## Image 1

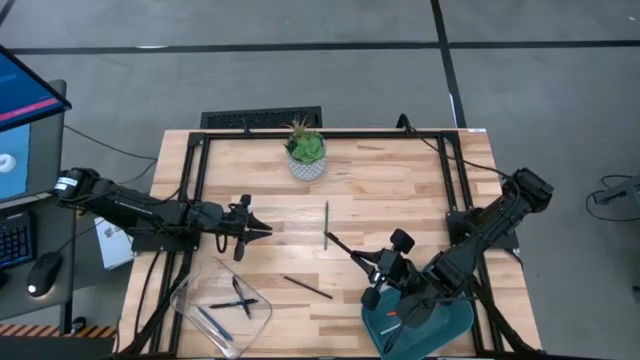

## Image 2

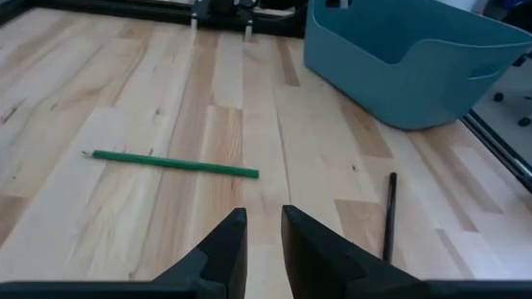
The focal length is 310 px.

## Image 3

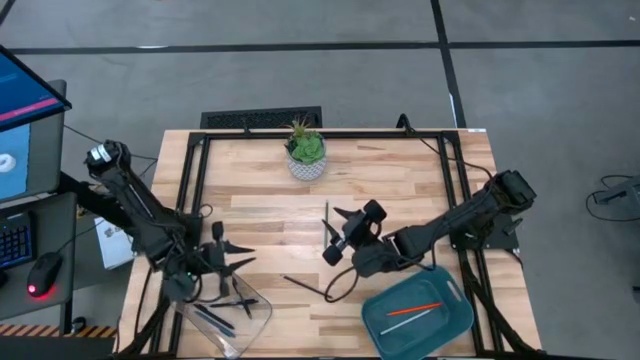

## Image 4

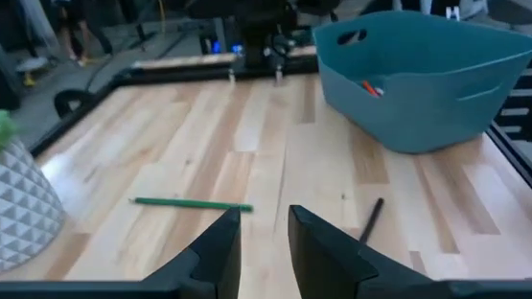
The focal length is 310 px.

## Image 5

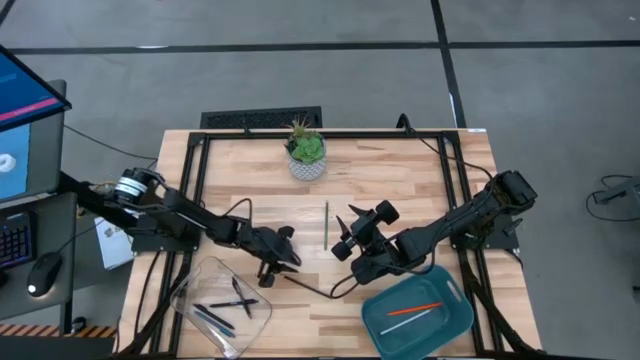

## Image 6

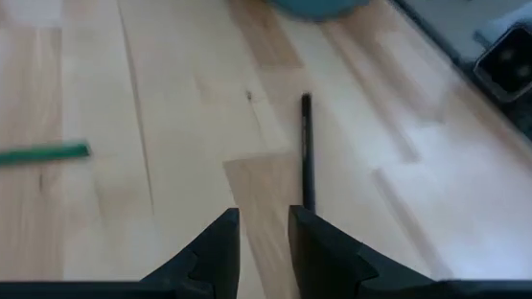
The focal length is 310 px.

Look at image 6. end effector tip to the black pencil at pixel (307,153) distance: 9.8 centimetres
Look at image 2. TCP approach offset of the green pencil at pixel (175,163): 19.2 centimetres
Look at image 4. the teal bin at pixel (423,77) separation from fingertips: 31.9 centimetres
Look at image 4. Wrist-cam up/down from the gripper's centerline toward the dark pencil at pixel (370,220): down
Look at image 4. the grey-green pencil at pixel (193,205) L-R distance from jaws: left 6.4 centimetres
